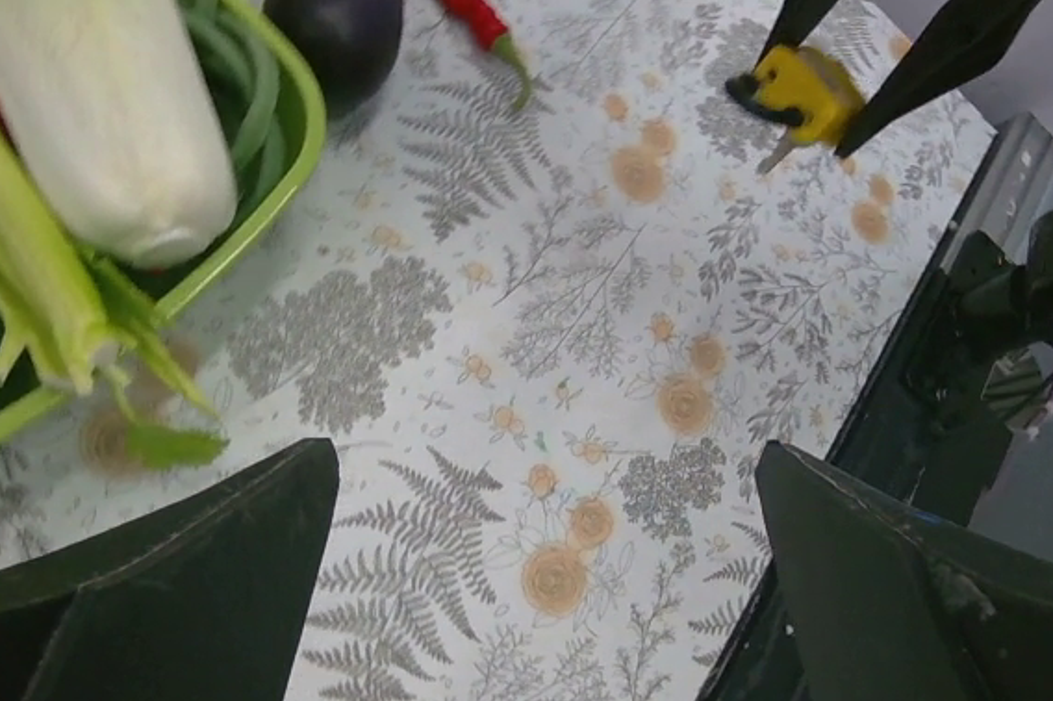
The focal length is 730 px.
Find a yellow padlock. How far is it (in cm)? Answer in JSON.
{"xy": [801, 76], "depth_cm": 32.2}
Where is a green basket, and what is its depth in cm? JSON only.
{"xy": [23, 401], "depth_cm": 27.6}
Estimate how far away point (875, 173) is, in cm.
63.0
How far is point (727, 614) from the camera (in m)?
0.454
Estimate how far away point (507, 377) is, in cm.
44.3
